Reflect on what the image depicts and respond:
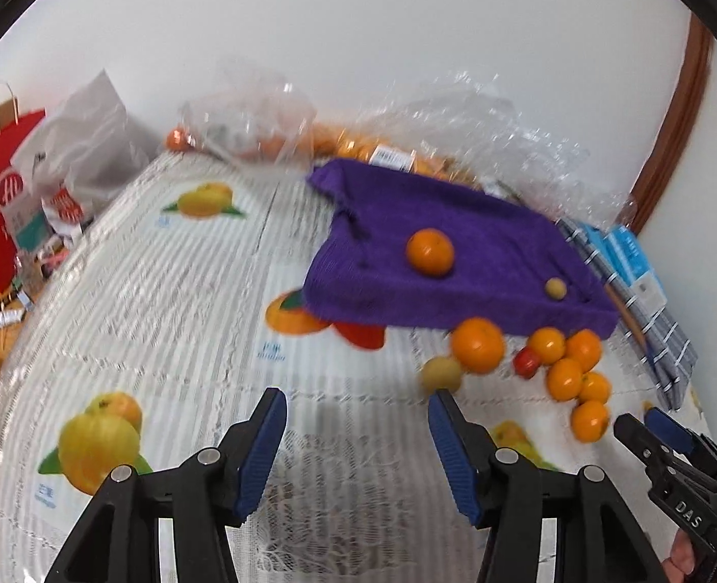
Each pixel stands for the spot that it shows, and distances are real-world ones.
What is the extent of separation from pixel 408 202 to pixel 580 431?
30.0 centimetres

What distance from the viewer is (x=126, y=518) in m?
0.042

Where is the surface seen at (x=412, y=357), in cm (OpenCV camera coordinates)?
(3.7, 4.4, 20.8)

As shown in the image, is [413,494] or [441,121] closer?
[413,494]

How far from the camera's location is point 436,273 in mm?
257

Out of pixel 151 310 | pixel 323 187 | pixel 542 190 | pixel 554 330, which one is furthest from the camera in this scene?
pixel 542 190

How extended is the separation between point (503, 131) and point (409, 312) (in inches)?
17.18

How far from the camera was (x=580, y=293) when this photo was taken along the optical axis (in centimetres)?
32.5

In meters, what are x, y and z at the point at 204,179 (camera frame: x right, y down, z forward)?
(-0.171, -0.127, 0.305)

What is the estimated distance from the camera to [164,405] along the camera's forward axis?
0.457ft

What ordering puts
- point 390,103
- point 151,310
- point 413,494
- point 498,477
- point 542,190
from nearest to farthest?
point 498,477, point 413,494, point 151,310, point 390,103, point 542,190

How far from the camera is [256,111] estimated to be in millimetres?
267

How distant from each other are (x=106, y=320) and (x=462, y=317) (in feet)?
0.843

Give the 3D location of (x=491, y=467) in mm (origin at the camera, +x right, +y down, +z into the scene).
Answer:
(35, 46, 68)

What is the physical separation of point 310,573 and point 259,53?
1.931ft

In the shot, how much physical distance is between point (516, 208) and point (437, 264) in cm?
24.0

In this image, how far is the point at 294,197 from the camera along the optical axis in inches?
12.57

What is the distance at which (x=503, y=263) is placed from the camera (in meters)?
0.325

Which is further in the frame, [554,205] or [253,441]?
[554,205]

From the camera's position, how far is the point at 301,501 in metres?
0.123

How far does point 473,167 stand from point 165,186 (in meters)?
0.426

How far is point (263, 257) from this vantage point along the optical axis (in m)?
0.243

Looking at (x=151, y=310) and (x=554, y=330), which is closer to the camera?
(x=151, y=310)
